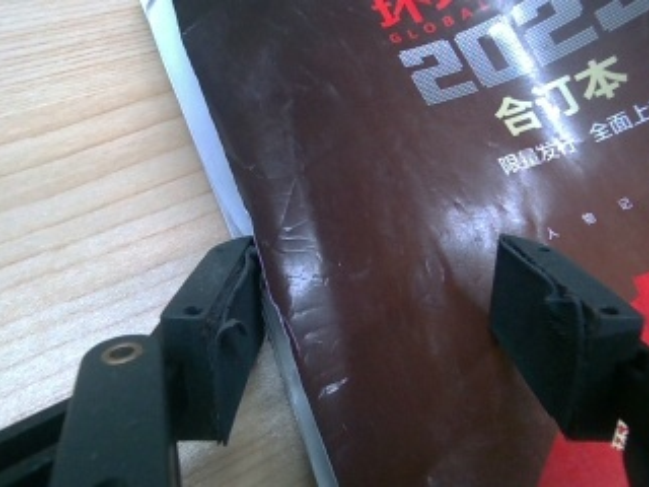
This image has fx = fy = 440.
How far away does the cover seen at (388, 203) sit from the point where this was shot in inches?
4.2
